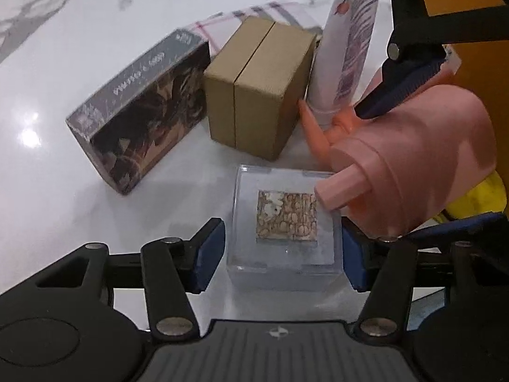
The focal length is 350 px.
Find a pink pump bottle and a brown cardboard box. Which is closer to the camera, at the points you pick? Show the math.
Pink pump bottle: pixel (419, 156), depth: about 14.4 cm
Brown cardboard box: pixel (257, 78), depth: about 17.1 cm
Depths: 14.4 < 17.1
Closer: pink pump bottle
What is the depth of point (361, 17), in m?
0.176
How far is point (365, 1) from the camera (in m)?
0.172
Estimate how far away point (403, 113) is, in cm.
15.8
